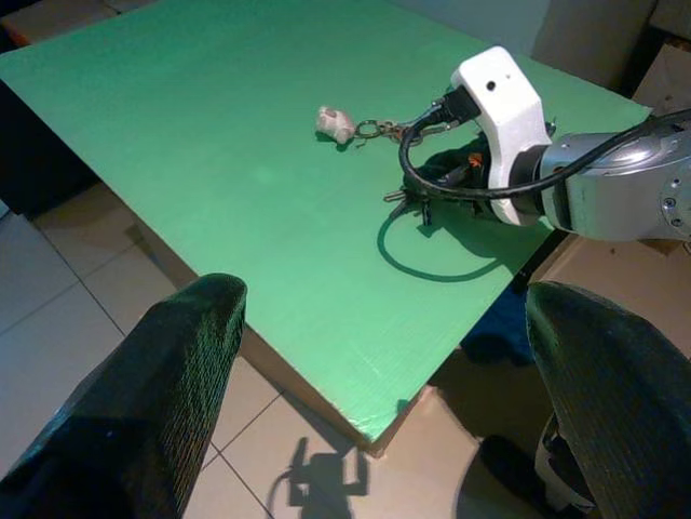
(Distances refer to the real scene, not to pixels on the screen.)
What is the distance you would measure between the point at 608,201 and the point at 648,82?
0.845 m

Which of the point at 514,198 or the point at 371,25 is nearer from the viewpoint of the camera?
the point at 514,198

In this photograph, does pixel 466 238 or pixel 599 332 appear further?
pixel 466 238

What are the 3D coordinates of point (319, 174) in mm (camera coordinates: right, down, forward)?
(-29, -80, 405)

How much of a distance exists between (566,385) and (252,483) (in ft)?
2.576

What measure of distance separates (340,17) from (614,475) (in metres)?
0.630

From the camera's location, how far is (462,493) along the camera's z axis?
74.5cm

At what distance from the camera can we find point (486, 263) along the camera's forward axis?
13.87 inches

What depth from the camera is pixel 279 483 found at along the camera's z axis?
0.750 metres

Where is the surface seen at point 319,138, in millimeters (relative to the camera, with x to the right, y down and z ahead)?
(-31, -121, 434)

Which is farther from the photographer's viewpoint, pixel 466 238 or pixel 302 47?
pixel 302 47

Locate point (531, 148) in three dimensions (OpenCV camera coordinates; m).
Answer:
(0.118, -0.073, 0.282)

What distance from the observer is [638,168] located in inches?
8.84

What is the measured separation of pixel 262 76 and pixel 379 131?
16.3cm

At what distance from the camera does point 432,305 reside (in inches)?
12.98

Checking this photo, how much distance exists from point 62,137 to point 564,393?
49.3 centimetres

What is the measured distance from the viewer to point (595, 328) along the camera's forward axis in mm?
76

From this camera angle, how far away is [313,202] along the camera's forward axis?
0.385m

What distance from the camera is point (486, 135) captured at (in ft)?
0.964

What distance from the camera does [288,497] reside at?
739 millimetres

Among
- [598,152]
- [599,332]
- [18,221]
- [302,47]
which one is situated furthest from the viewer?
[18,221]

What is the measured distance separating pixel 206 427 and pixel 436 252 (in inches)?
11.66

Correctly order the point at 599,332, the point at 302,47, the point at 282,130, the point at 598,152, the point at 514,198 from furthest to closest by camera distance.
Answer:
the point at 302,47 → the point at 282,130 → the point at 514,198 → the point at 598,152 → the point at 599,332
